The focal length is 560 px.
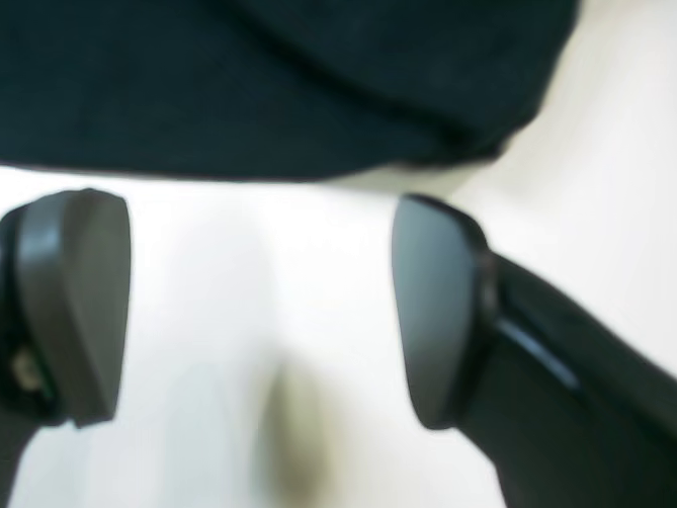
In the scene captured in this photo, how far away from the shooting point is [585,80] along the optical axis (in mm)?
188

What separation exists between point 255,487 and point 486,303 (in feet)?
0.30

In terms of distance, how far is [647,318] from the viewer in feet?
0.55

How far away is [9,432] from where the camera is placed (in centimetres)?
7.6

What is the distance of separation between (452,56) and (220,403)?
4.96 inches

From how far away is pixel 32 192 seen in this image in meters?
0.16

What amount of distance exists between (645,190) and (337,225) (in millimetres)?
92

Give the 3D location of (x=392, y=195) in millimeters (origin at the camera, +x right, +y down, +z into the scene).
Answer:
(15, -17, 171)

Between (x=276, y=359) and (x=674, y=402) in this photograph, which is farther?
(x=276, y=359)

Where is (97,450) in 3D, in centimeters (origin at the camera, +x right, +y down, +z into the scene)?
(-6.5, 5.3, 14.0)

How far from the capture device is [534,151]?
17.9 centimetres

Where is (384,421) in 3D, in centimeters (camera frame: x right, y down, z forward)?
(1.2, 4.6, 15.2)

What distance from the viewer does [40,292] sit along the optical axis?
0.07m

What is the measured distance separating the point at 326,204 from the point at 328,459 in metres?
0.07

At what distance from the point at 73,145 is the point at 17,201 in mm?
24

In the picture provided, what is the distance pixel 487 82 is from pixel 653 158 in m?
0.06

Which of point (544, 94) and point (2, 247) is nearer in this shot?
point (2, 247)

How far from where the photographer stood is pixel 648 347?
166mm

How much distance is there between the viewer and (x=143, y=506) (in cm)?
13.8

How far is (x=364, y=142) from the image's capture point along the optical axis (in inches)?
6.67

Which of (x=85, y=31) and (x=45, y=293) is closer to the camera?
(x=45, y=293)
